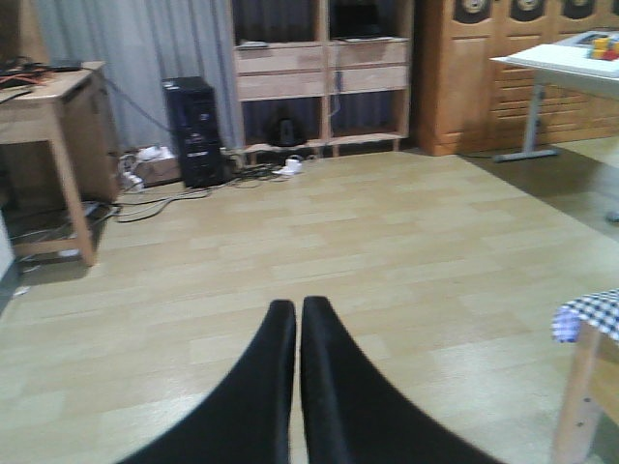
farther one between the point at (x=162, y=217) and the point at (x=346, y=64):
The point at (x=346, y=64).
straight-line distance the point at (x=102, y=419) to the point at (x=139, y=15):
2.64 meters.
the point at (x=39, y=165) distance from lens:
2.60 meters.
